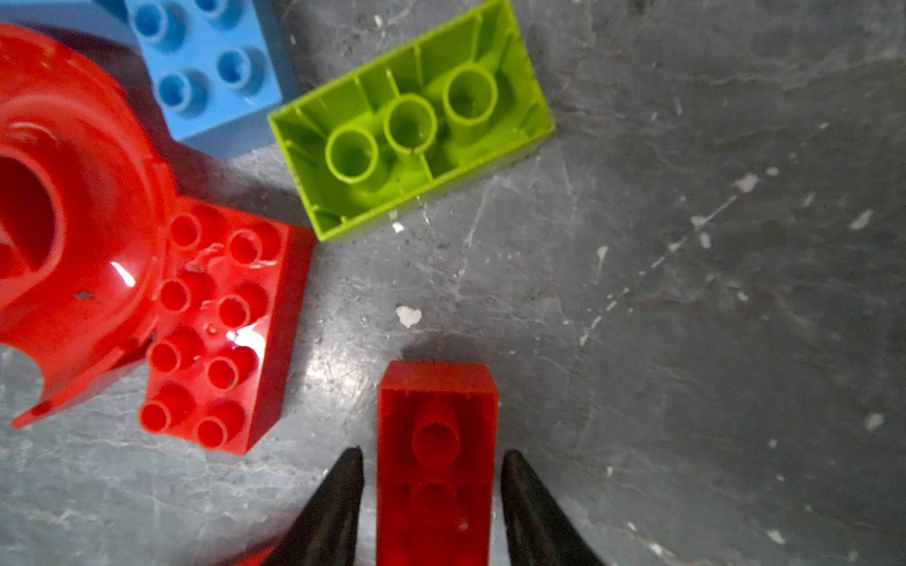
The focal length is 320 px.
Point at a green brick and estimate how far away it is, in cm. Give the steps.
Location: (432, 116)
Opposite edges: (294, 180), (531, 67)
Apparent size = √((531 − 294)² + (180 − 67)²) = 263 px
True size ≈ 6.2 cm
Distance = focal length × true size / apparent size = 320 × 6.2 / 263 = 7.5 cm
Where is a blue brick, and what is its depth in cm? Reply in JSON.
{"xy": [215, 54], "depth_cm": 8.0}
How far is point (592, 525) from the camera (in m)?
0.11
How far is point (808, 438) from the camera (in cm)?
10.4
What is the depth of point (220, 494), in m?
0.11
